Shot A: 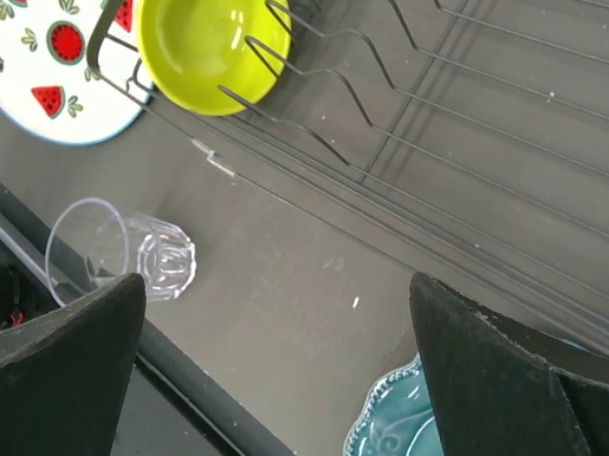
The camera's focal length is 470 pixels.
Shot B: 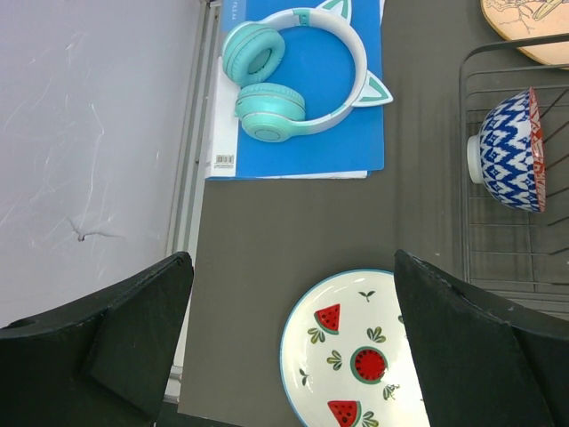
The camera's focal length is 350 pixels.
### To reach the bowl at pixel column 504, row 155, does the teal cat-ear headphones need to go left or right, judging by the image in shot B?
Right.

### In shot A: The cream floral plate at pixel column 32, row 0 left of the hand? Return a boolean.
True

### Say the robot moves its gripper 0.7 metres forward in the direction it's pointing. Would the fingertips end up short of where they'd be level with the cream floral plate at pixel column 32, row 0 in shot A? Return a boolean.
False

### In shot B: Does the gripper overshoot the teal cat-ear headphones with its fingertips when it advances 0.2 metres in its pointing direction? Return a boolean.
False

